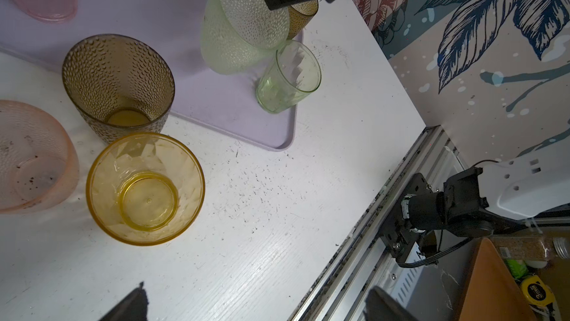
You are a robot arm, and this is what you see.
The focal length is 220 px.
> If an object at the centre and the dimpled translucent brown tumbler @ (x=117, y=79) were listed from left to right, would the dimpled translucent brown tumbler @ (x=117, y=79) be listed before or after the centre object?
Before.
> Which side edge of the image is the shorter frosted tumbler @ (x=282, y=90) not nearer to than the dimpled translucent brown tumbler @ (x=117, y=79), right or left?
Left.
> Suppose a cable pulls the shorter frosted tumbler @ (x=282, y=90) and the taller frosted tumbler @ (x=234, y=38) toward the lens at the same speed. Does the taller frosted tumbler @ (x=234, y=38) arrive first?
Yes.
